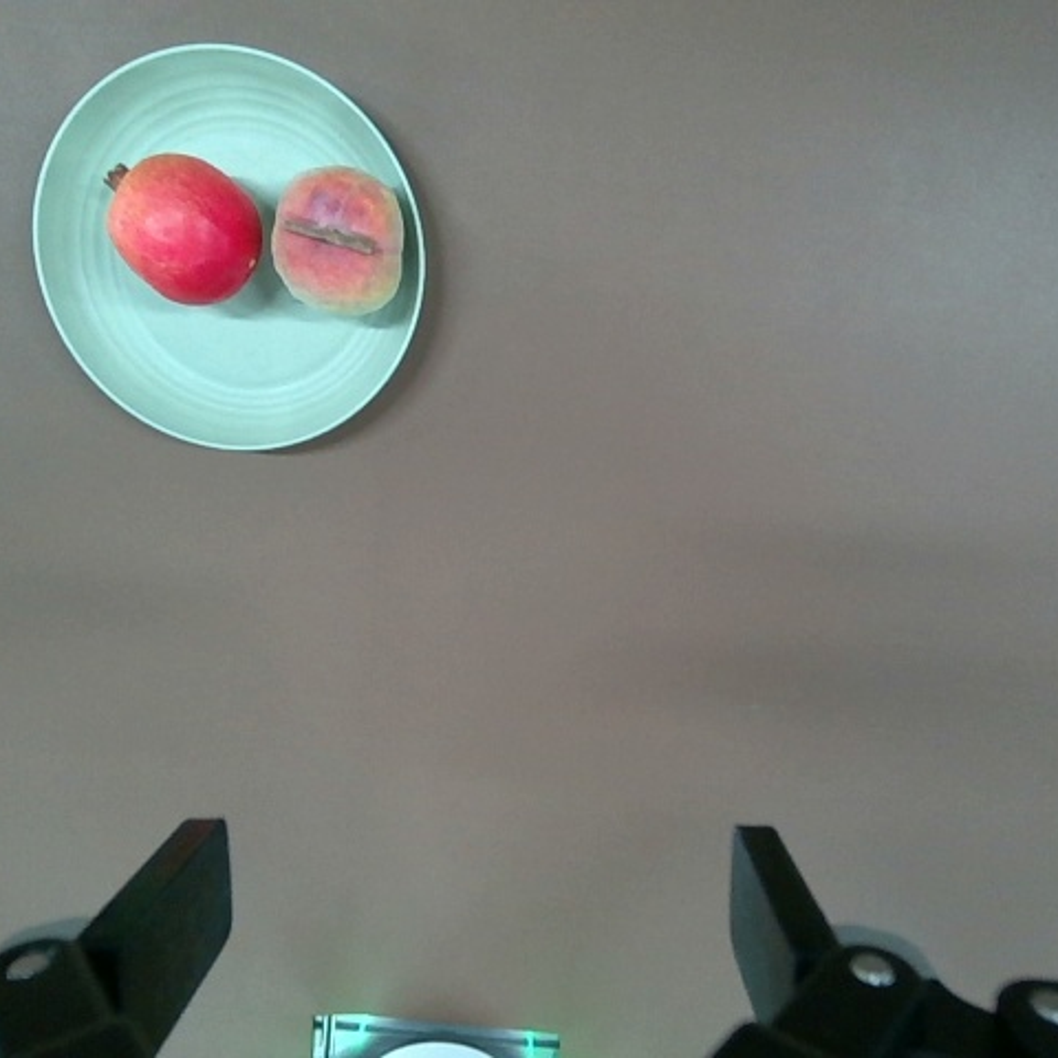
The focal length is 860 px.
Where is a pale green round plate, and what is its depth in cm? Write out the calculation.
Pixel: (254, 373)
Opposite edges: (94, 381), (362, 113)
Size in pixels = sqrt((362 - 94)^2 + (381 - 113)^2) = 379 px
Actual size: about 22.7 cm
Distance from the camera = focal length * actual size / size in pixels = 860 * 22.7 / 379 = 51.5 cm
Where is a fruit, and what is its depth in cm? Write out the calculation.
Pixel: (184, 225)
Opposite edges: (109, 229), (261, 229)
Size in pixels = 261 - 109 = 152 px
Actual size: about 7.8 cm
Distance from the camera = focal length * actual size / size in pixels = 860 * 7.8 / 152 = 44.1 cm
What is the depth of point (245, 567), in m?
0.569
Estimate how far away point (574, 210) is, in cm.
51.4
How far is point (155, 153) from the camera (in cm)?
49.8
